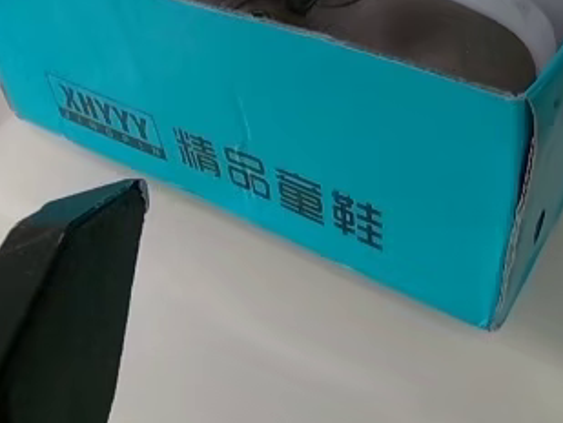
> The grey-taupe shoe at [421, 33] or pixel [24, 241]: which one is nearer the camera?
Pixel [24, 241]
> Where along the depth axis is pixel [152, 62], counting from the camera?
22 centimeters
> Tell me the distance from the camera to pixel [31, 55].
26 centimeters
> I'd like the distance from the camera to pixel [294, 115].
19 centimeters
> Where along the depth axis is pixel [507, 314], counting from the camera?
22 centimeters
> depth check: pixel [332, 84] beyond pixel [316, 398]?
No
